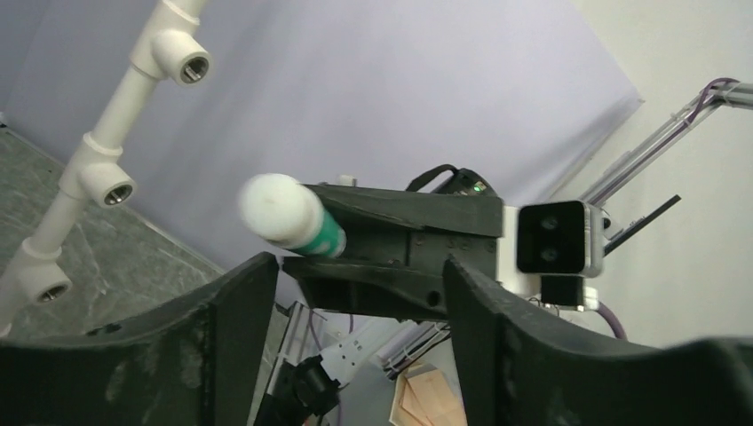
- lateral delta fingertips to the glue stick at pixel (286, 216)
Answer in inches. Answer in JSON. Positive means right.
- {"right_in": -0.7}
